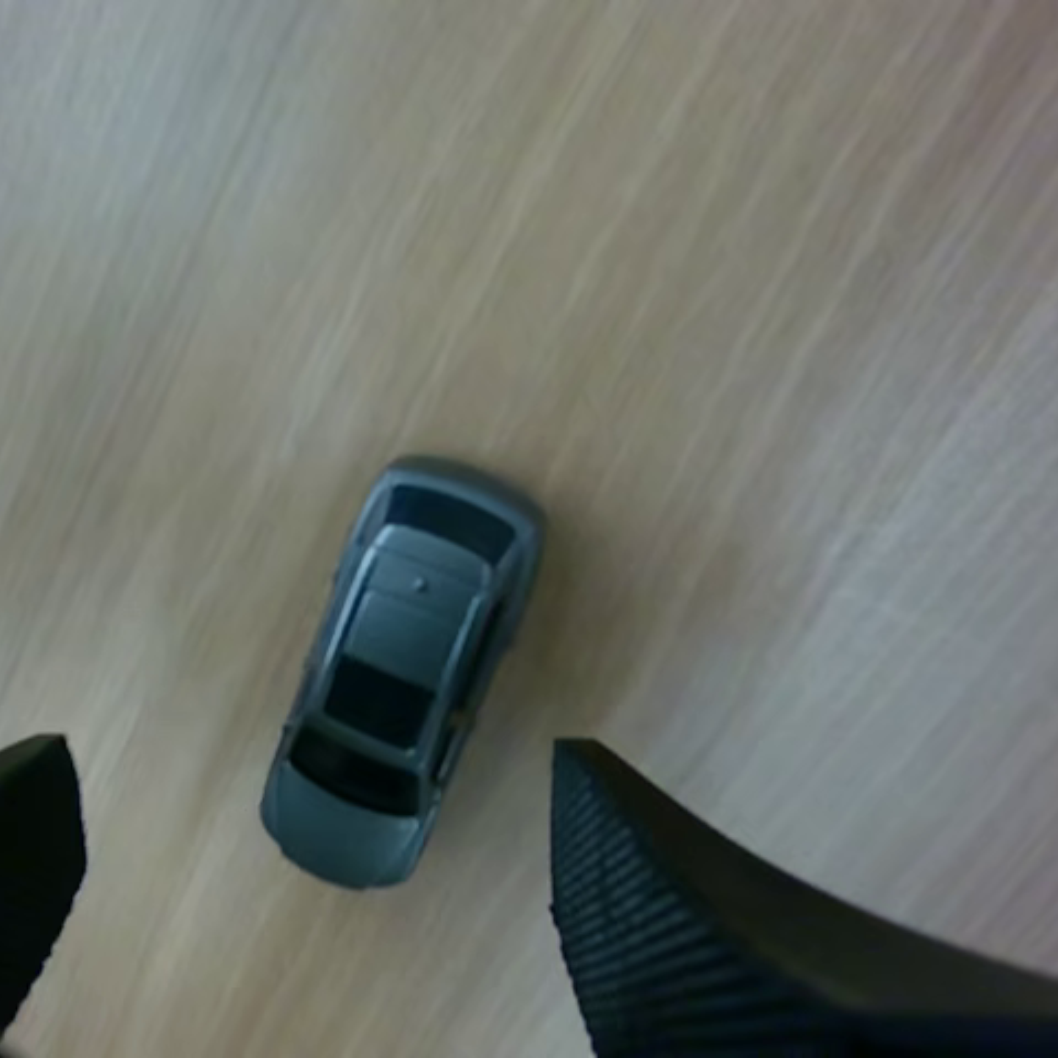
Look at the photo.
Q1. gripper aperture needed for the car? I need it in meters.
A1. 0.024

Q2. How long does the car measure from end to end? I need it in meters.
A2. 0.067

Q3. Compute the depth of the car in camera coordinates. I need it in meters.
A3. 0.115

